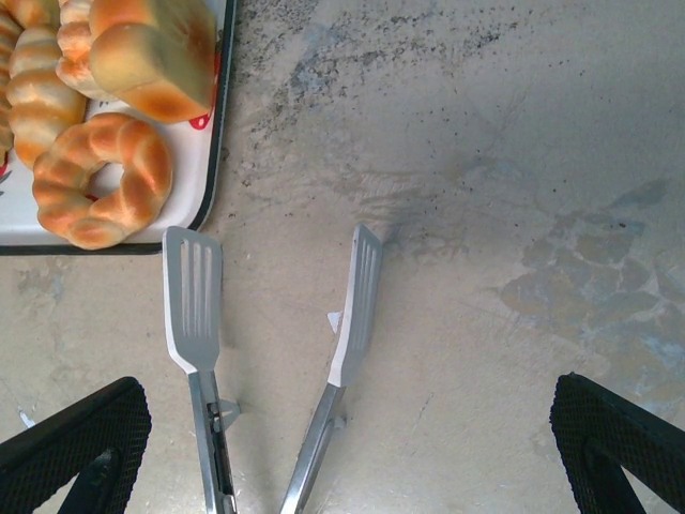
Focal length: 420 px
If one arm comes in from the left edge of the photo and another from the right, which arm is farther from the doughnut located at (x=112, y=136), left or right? right
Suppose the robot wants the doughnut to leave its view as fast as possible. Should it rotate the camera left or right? right
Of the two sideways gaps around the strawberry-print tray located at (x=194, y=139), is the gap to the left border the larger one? no
